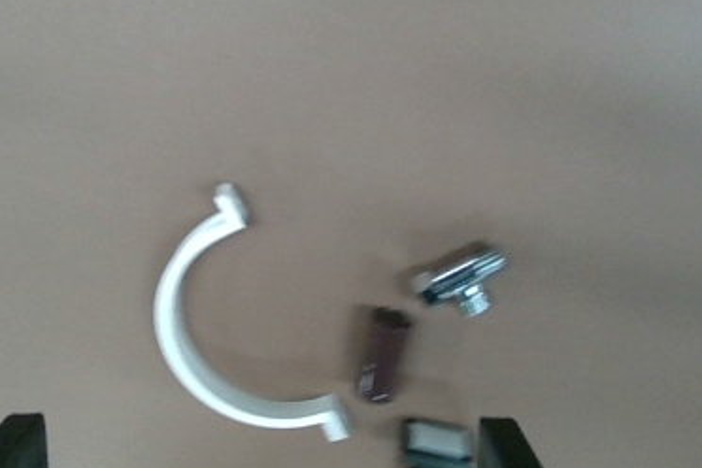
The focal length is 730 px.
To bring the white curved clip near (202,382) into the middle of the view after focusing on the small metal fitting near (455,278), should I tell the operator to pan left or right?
left

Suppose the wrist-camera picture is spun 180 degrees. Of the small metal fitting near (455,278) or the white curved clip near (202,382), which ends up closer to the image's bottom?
the small metal fitting

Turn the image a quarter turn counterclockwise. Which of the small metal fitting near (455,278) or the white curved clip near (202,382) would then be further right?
the white curved clip

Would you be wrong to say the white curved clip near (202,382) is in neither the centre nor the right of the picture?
no

